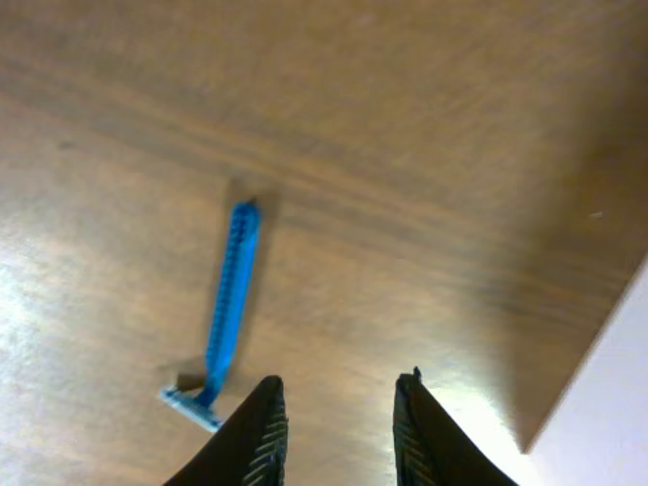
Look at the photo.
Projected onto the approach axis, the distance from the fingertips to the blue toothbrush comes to 0.111 m.
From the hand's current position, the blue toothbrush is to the left.
